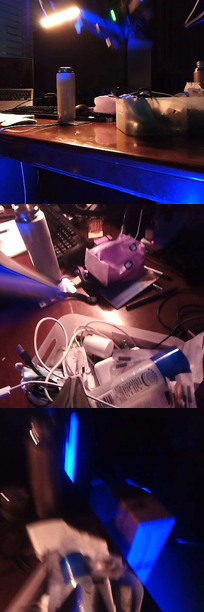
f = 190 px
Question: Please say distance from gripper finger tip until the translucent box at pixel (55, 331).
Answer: Close to 248mm.

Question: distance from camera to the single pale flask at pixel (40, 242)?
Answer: About 452mm.

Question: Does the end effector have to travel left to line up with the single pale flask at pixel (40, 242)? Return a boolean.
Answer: True

